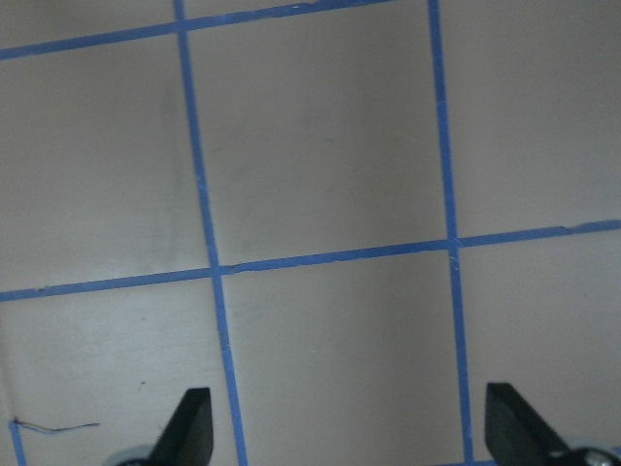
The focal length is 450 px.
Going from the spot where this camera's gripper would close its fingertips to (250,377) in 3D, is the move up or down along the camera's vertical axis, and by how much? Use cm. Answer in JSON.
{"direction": "down", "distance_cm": 9.3}

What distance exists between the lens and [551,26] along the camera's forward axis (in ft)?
1.372

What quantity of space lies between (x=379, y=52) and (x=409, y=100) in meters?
0.053

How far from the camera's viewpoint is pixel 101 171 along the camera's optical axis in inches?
17.76

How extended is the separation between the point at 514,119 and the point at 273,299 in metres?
0.294

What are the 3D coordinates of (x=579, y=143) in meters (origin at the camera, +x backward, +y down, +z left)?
(-0.431, -0.086, -0.256)

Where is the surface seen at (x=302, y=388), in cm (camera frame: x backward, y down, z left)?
(-47.3, 16.3, 1.1)

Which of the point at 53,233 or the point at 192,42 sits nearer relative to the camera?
the point at 192,42

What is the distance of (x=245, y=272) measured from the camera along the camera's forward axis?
0.459m

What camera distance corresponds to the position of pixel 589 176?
0.434 metres

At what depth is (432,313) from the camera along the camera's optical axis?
458 millimetres

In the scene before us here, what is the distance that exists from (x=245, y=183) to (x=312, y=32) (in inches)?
6.20

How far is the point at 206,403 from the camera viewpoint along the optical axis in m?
0.138

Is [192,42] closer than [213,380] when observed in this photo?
Yes

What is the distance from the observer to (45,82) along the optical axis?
0.442m

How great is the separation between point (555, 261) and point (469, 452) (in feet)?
0.720

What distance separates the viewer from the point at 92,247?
46.2 cm

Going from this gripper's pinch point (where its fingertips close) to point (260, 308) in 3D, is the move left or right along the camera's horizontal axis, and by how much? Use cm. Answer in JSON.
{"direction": "left", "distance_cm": 6.5}

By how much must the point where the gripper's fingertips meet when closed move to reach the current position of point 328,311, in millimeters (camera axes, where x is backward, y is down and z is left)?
(-301, 22, -5)

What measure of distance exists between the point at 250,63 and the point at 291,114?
2.41 inches

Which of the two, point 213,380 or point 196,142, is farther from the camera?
point 213,380

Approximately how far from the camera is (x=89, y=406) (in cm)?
48.5

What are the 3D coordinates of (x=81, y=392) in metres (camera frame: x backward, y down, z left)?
(-0.483, 0.171, 0.249)

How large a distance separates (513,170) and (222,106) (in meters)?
0.289

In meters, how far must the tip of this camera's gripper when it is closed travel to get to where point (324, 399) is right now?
0.335
